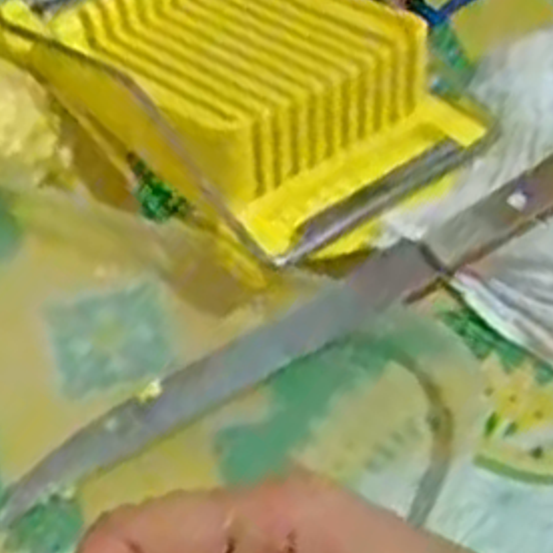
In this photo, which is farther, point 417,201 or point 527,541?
point 417,201

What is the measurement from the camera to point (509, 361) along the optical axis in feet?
1.511

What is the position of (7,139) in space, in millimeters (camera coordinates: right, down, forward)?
(-100, -51, 487)

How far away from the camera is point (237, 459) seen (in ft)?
1.423

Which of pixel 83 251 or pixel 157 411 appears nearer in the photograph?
pixel 157 411

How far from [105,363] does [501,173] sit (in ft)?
0.546

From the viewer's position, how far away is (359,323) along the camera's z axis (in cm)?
45.8

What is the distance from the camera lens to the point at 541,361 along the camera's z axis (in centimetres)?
45.8

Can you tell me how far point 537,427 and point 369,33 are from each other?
16.3 centimetres

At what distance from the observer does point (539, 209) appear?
0.466 meters

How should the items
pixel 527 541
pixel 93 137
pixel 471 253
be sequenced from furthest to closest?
1. pixel 93 137
2. pixel 471 253
3. pixel 527 541

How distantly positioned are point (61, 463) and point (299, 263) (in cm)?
10.8

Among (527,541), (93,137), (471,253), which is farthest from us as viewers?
(93,137)

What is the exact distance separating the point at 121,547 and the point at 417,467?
16.8cm

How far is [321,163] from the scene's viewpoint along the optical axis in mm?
487

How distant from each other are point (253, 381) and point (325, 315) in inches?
1.40

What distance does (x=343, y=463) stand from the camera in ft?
1.424

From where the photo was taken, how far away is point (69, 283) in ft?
1.586

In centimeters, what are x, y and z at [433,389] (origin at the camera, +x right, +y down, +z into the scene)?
(5.4, 3.9, 45.1)

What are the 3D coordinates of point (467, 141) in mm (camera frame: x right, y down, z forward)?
(73, -51, 504)

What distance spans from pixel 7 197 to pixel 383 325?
0.148 metres

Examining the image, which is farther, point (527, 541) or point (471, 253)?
point (471, 253)

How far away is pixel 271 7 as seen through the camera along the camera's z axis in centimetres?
53.1
